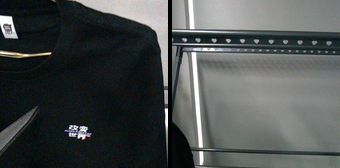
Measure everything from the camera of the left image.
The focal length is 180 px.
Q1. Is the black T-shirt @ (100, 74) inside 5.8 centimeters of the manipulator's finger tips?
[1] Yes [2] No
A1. [2]

